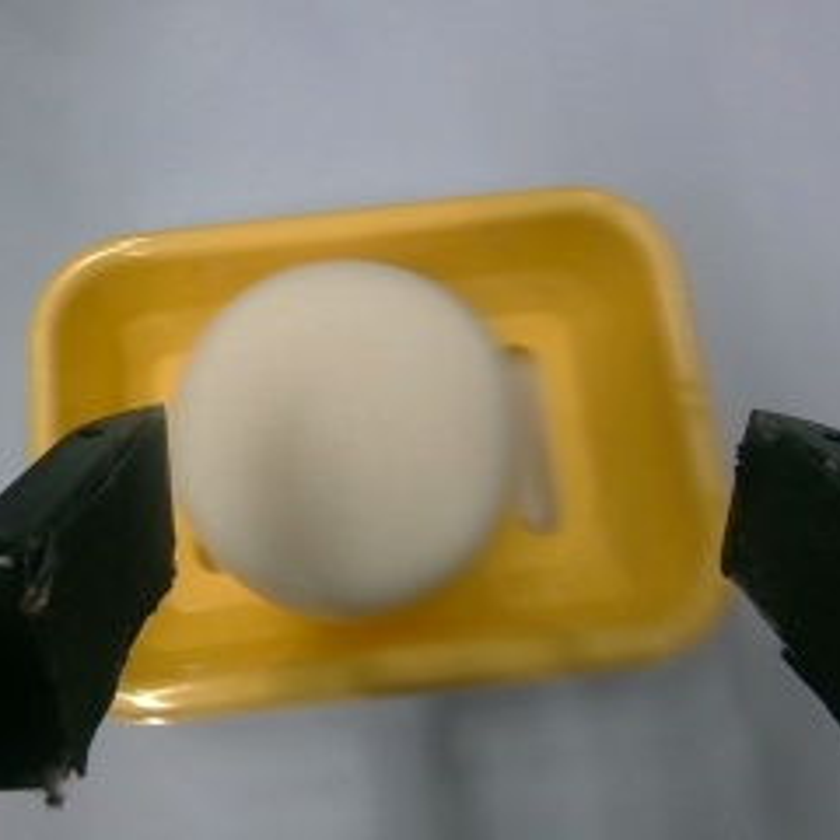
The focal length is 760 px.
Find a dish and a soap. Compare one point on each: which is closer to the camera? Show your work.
Dish: pixel (610, 278), depth ≈ 15.8 cm
Soap: pixel (341, 435), depth ≈ 13.0 cm
Depths: 13.0 < 15.8
Answer: soap
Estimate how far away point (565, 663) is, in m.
0.134
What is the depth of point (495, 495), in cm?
13.0
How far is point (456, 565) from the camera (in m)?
0.129
